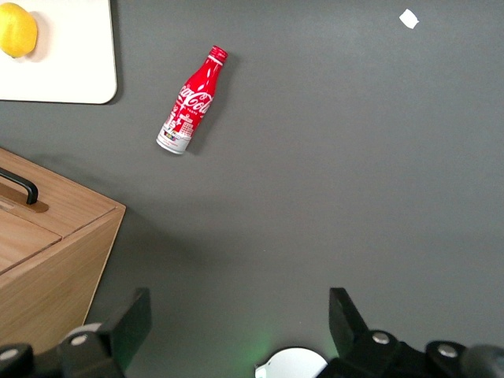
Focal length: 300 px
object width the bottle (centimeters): 5.2
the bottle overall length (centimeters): 18.6
